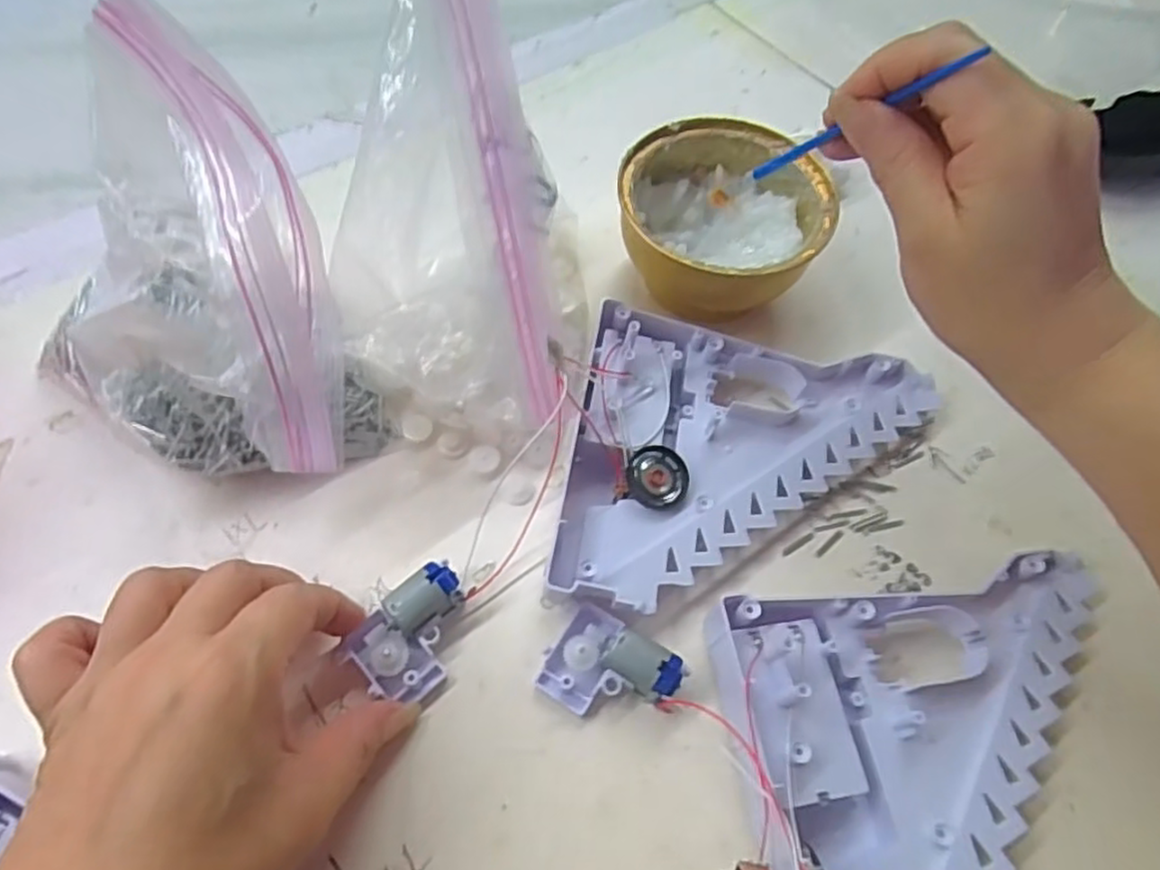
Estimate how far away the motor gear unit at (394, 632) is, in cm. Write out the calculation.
Endpoints: (368, 690), (464, 595)
True size ≈ 5.0 cm
Size in the image = sqrt((464 - 368)^2 + (690 - 595)^2) = 135 px
Focal length ≈ 710 px
Depth = focal length * true size / size in the image = 710 * 5.0 / 135 = 26.3 cm
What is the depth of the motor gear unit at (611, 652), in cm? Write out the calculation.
Endpoints: (563, 632), (671, 697)
True size ≈ 4.7 cm
Size in the image = sqrt((671 - 563)^2 + (697 - 632)^2) = 126 px
Depth = focal length * true size / size in the image = 710 * 4.7 / 126 = 26.5 cm
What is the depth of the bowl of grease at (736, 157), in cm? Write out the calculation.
Endpoints: (620, 214), (840, 214)
True size ≈ 10.9 cm
Size in the image = 840 - 620 = 220 px
Depth = focal length * true size / size in the image = 710 * 10.9 / 220 = 35.2 cm
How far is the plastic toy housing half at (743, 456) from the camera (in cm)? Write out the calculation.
Endpoints: (593, 345), (935, 415)
True size ≈ 14.8 cm
Size in the image = sqrt((935 - 593)^2 + (415 - 345)^2) = 349 px
Depth = focal length * true size / size in the image = 710 * 14.8 / 349 = 30.1 cm
